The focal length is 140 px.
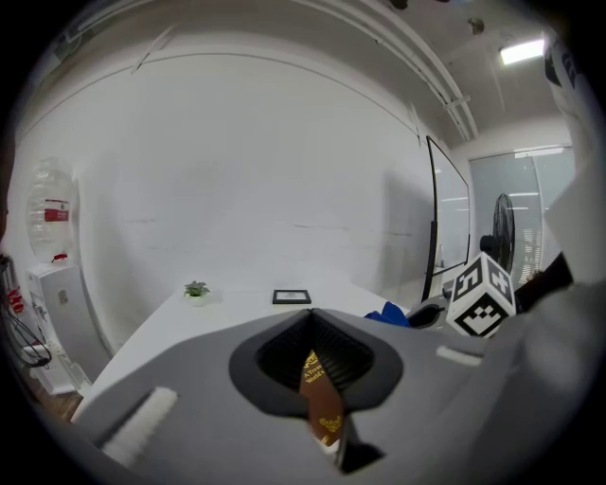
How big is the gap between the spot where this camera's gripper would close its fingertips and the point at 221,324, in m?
0.405

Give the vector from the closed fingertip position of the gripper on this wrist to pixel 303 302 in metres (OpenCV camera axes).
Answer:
(-0.014, 0.192, 0.426)

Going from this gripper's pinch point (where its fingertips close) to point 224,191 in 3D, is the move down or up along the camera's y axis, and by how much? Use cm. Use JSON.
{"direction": "up", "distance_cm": 26.1}

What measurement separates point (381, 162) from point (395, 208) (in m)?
0.341

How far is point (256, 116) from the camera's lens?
0.543 meters

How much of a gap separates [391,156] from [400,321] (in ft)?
3.700

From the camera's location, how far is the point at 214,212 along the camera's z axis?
533 millimetres

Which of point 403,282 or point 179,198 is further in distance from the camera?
point 403,282

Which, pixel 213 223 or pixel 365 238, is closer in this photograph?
pixel 213 223

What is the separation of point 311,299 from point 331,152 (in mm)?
746

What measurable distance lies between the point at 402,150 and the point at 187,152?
1.451 meters

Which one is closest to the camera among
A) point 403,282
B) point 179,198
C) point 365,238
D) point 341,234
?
point 179,198

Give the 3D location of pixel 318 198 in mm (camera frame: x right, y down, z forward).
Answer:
(69, -212, 693)

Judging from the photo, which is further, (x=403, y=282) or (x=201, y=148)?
(x=403, y=282)

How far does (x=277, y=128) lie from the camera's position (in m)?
0.586

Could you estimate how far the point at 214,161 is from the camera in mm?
509

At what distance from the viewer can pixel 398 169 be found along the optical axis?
0.905 m

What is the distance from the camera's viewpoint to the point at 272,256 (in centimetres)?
63.7

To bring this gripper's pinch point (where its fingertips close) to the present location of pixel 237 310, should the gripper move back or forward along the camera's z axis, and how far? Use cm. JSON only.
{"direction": "forward", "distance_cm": 33.5}

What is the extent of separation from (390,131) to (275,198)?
1.094 meters

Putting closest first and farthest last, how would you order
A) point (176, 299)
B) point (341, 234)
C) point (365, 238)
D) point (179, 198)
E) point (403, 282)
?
point (176, 299) < point (179, 198) < point (341, 234) < point (365, 238) < point (403, 282)

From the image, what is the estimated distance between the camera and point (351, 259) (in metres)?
0.798

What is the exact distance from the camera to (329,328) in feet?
0.273

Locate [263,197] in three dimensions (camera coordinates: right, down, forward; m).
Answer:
(-0.182, -0.191, 0.600)

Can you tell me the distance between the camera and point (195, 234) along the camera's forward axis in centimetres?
51.1

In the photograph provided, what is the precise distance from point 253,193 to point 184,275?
471mm

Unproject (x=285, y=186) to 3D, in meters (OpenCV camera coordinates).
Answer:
(-0.090, -0.252, 0.629)
